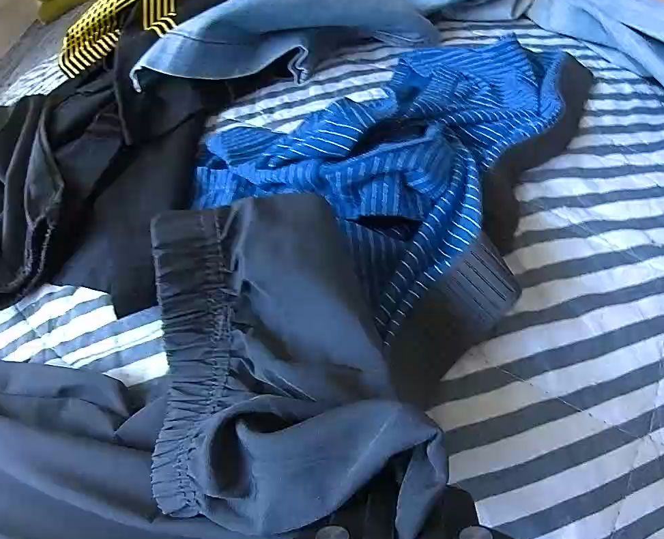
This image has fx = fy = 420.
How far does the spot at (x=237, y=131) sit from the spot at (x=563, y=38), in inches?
12.0 inches
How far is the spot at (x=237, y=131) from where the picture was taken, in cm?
26.1 centimeters
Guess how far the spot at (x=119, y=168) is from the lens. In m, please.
0.285 meters
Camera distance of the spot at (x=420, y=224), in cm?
19.1 centimeters
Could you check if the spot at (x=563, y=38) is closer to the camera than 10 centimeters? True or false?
false
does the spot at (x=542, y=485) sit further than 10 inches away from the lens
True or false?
false
